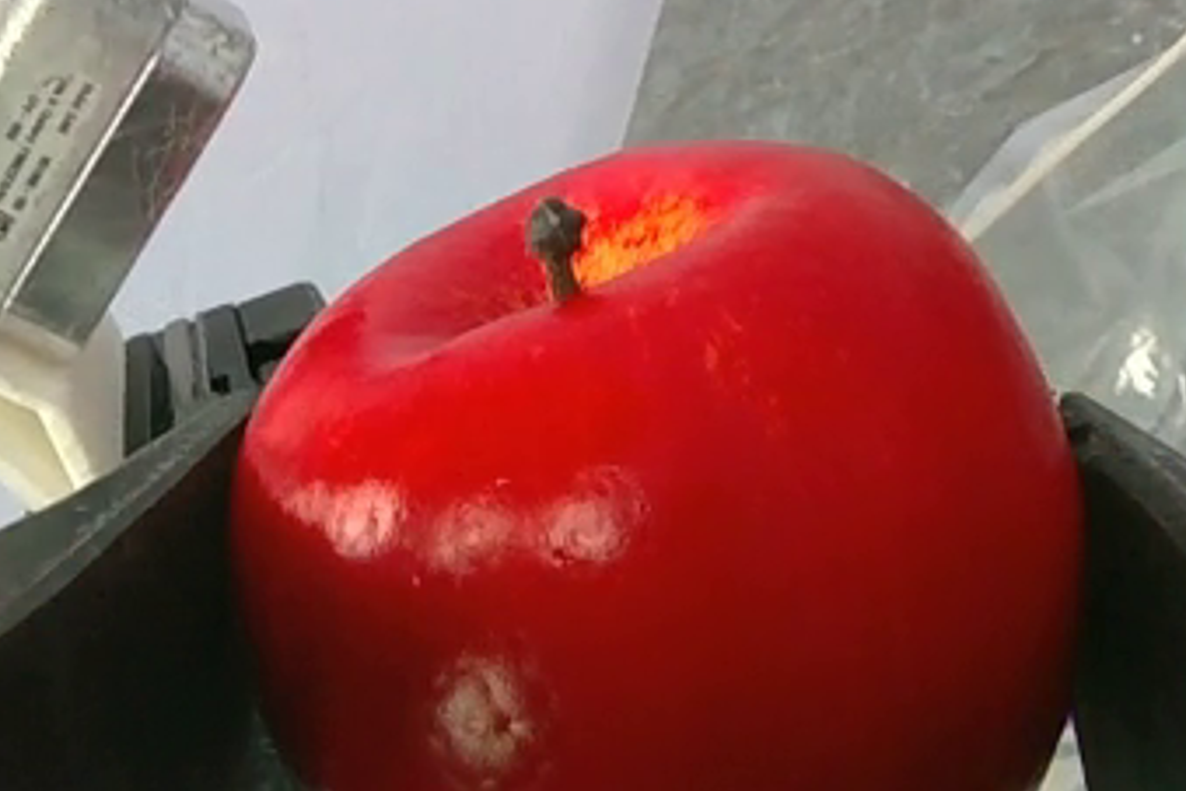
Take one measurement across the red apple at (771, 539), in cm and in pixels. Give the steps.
Real size ≈ 7.0 cm
Edges: (287, 755), (1055, 413)
Size in the image = √((1055 - 287)² + (755 - 413)²) = 841 px
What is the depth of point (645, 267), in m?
0.114
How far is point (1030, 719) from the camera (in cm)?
10.7
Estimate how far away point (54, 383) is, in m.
0.142
